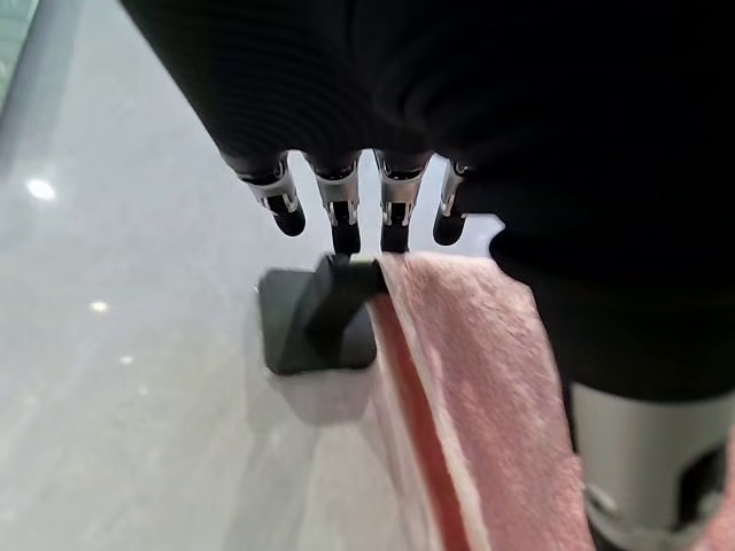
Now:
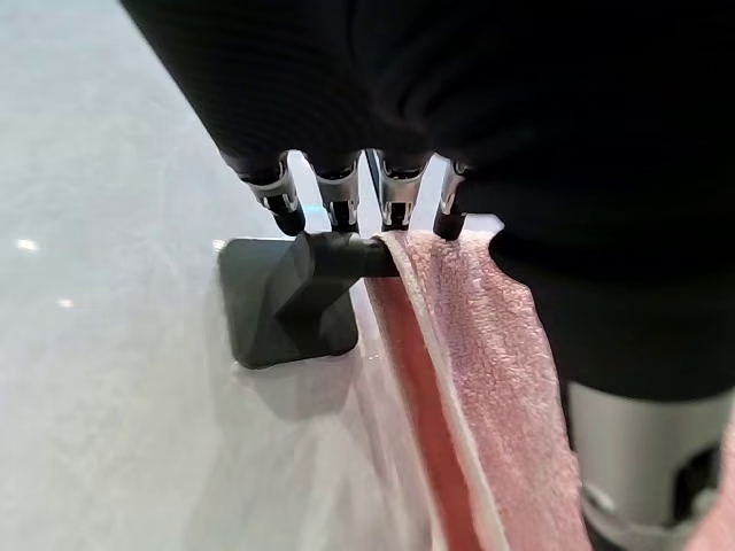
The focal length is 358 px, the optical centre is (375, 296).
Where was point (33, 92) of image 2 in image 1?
[124, 158]
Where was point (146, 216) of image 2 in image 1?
[203, 249]
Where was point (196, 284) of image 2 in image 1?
[239, 303]
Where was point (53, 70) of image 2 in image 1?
[140, 142]
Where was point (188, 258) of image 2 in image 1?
[234, 283]
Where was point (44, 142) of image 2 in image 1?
[130, 195]
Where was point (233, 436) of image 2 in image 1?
[263, 436]
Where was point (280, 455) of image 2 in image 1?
[304, 456]
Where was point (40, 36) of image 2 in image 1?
[131, 117]
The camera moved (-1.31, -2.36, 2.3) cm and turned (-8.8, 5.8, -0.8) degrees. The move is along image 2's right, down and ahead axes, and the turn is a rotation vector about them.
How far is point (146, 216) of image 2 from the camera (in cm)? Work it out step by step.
In image 1: (203, 249)
Lens distortion: small
Corrected for the turn = (203, 249) rotated by (8.8, -5.8, 0.8) degrees = (150, 184)
Parallax in y = 184 − 216 = -32 px
Pixels from centre = 184 − 296 = -112 px
Depth = (focal length × move down − pixels from centre × move ahead) ÷ parallax = (358 × (-2.36) − (-112) × 2.3) ÷ (-32) = (-844.88 − (-257.6)) ÷ (-32) = -587.28 ÷ (-32) = 18.4 cm
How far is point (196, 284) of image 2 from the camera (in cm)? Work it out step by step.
In image 1: (239, 303)
Lens distortion: small
Corrected for the turn = (239, 303) rotated by (8.8, -5.8, 0.8) degrees = (194, 244)
Parallax in y = 244 − 284 = -40 px
Pixels from centre = 244 − 296 = -52 px
Depth = (focal length × move down − pixels from centre × move ahead) ÷ parallax = (358 × (-2.36) − (-52) × 2.3) ÷ (-40) = (-844.88 − (-119.6)) ÷ (-40) = -725.28 ÷ (-40) = 18.1 cm
